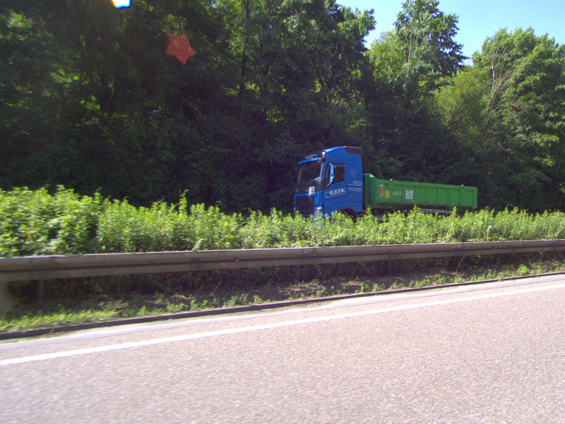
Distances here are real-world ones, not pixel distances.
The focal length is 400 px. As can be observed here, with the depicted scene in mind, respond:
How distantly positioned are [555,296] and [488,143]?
30518 millimetres

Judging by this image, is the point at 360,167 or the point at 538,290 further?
the point at 360,167

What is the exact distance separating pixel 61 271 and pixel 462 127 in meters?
32.4

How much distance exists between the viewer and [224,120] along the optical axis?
24.4 m

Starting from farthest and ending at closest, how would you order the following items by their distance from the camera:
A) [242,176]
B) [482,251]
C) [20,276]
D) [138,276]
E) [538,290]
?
1. [242,176]
2. [482,251]
3. [538,290]
4. [138,276]
5. [20,276]

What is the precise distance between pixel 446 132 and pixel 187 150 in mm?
21877

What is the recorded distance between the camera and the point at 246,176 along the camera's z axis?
80.9 feet

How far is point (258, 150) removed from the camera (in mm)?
25153

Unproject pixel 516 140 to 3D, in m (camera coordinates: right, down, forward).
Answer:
(22.18, -6.46, 35.74)

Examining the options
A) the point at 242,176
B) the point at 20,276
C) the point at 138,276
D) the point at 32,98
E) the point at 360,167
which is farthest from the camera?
the point at 242,176

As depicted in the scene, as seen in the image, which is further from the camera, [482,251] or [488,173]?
[488,173]

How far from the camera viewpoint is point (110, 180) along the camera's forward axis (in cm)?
2170

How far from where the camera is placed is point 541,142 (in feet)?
117

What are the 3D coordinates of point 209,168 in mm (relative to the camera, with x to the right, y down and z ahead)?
(-4237, -2472, 23920)

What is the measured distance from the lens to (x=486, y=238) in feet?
31.8

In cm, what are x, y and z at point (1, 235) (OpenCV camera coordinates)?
(-398, 32, 617)

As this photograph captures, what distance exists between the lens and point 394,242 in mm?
8492

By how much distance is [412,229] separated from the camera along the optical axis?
9.03 m

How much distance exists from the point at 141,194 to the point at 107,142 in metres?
4.00

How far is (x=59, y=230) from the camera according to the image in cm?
619

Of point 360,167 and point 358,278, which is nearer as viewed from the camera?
point 358,278

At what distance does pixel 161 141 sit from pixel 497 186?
95.6 feet

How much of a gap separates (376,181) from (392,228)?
28.4 ft
